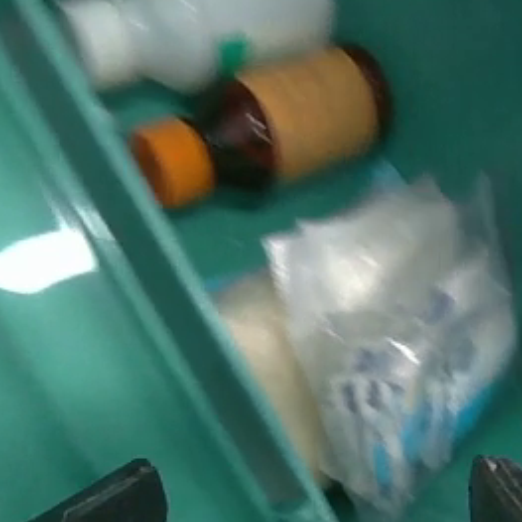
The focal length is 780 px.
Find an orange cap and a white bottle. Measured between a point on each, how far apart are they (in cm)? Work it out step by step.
Orange cap: pixel (171, 153), depth ≈ 26.3 cm
White bottle: pixel (197, 14), depth ≈ 26.8 cm
Offset across the image ≈ 5.1 cm
Depth offset = 26.8 − 26.3 = 0.5 cm
Total distance = √(offset across the image² + depth offset²) = √(5.1² + 0.5²) = 5.1 cm
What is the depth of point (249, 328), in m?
0.240
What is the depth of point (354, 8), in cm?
29.5
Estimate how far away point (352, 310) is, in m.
0.243
